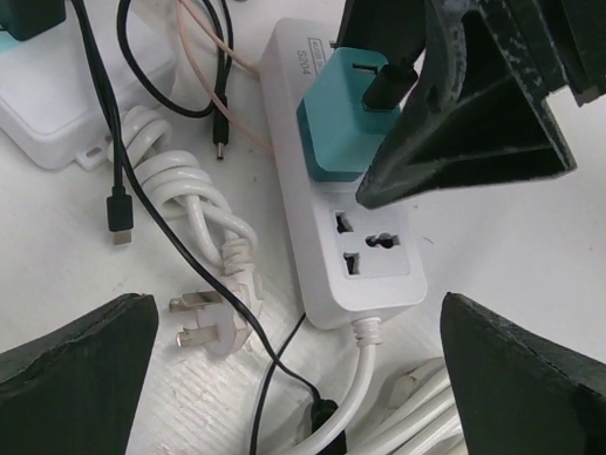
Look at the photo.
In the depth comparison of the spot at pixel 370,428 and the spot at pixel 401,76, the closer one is the spot at pixel 401,76.
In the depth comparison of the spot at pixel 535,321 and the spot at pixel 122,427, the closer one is the spot at pixel 122,427.
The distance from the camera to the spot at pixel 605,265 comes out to 315 millimetres.
